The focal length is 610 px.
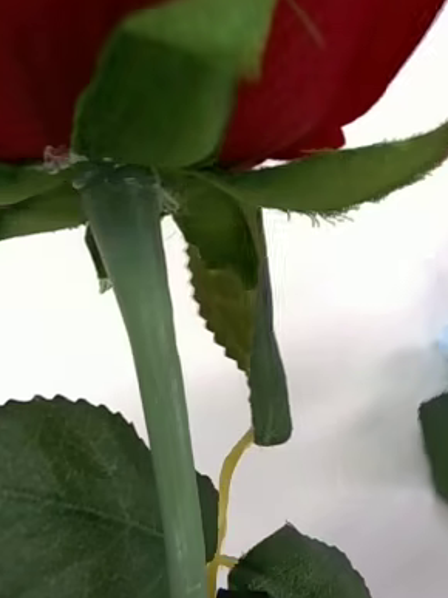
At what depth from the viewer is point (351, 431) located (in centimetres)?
32.3

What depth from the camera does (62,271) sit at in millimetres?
302

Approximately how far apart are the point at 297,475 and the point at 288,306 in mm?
88

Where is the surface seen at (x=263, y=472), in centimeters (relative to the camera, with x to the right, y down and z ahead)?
(2.0, 8.8, 30.7)

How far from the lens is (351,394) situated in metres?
0.327

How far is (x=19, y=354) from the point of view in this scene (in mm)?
290

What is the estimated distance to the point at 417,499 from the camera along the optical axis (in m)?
0.324

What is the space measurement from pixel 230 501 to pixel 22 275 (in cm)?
15.2

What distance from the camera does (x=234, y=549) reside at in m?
0.296

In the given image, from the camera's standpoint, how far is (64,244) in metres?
0.305

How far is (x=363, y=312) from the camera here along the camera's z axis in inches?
13.30

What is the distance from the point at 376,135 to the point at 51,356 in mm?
224

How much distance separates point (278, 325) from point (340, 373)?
0.043 m

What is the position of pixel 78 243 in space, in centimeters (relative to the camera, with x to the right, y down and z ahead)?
(-7.4, -2.8, 30.7)

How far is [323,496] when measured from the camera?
31.2cm

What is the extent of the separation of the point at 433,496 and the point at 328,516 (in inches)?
2.43

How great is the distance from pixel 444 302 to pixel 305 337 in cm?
8.9

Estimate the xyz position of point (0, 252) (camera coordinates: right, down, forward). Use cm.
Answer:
(-11.0, -2.3, 29.6)
